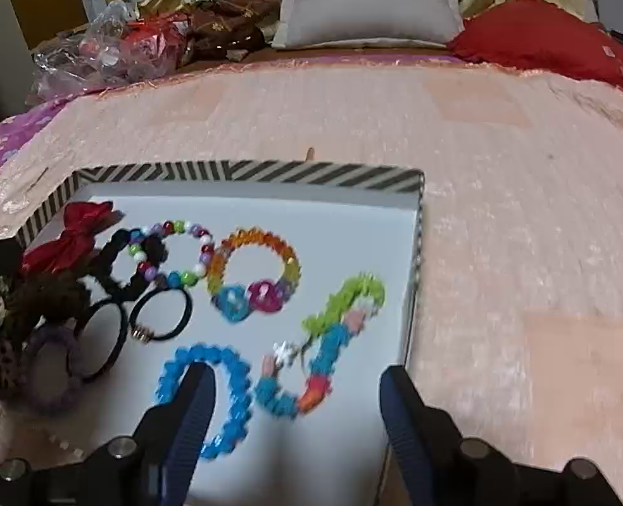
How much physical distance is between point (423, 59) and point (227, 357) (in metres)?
0.538

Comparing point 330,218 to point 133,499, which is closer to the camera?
point 133,499

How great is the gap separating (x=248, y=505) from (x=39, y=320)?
202 millimetres

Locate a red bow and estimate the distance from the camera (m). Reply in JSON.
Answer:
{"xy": [73, 236], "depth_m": 0.277}

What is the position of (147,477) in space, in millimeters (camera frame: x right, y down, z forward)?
(-34, 47, 66)

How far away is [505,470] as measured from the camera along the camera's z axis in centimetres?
6.5

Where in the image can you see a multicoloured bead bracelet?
[171,252]

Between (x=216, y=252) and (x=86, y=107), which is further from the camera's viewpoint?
(x=86, y=107)

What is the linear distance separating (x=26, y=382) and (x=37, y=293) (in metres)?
0.067

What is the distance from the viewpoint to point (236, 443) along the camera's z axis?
0.560 feet

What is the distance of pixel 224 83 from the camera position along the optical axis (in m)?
0.532

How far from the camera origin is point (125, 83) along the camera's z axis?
2.460ft

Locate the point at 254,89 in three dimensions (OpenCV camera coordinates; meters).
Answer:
(-0.076, -0.224, 0.493)

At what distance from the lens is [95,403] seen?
0.628 feet

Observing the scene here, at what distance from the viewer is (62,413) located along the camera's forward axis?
0.187m

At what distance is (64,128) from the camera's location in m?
0.542

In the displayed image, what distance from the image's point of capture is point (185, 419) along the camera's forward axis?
8.7 centimetres

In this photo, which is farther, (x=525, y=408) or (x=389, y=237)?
(x=389, y=237)

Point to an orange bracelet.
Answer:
(257,265)

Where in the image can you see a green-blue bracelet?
(330, 340)

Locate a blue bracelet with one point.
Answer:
[241, 404]

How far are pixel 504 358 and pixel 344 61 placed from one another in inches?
19.82
